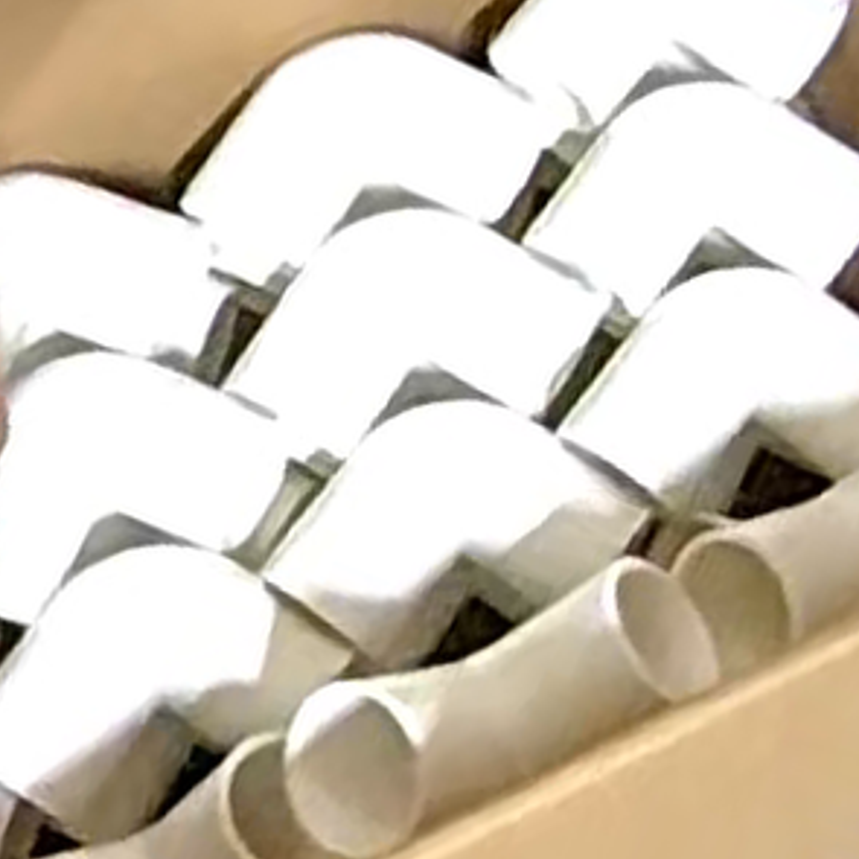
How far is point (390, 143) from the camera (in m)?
0.405
